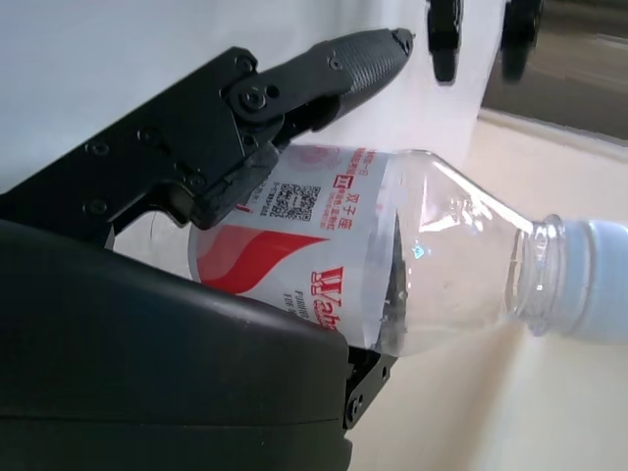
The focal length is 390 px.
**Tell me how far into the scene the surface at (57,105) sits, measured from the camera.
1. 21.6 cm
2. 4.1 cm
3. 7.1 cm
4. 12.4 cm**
4

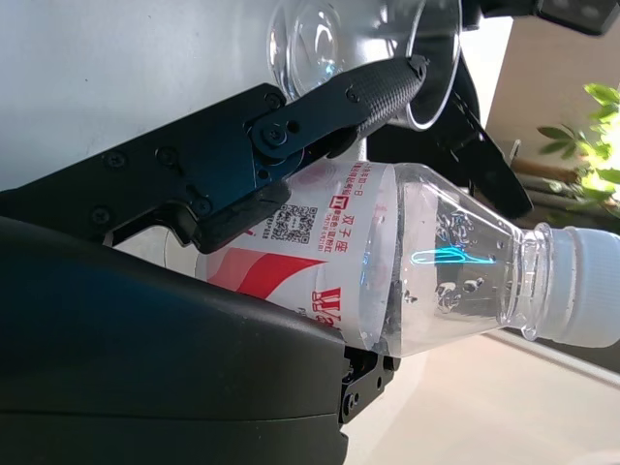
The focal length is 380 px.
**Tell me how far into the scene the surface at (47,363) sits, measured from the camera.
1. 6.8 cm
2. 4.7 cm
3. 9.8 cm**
2

